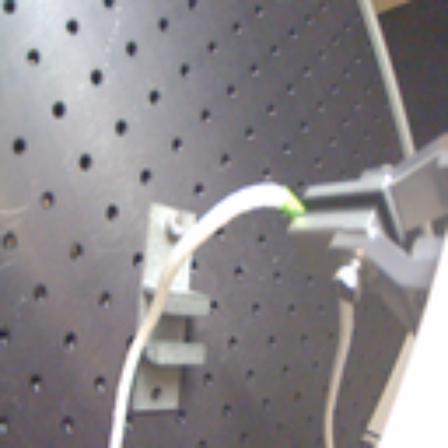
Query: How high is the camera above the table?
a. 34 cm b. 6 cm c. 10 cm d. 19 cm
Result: d
